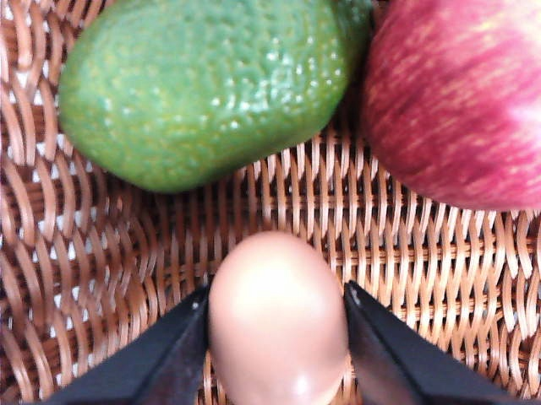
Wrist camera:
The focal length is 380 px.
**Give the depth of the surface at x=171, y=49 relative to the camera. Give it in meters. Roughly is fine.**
0.08m

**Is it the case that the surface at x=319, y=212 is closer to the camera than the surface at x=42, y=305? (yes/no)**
no

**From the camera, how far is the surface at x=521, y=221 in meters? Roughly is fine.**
0.14m

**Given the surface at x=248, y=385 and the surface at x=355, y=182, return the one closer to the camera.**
the surface at x=248, y=385

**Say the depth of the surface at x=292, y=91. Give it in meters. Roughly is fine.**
0.09m

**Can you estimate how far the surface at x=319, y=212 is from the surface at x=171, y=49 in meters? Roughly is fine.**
0.08m

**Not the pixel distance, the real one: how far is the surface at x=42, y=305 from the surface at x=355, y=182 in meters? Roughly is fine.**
0.10m

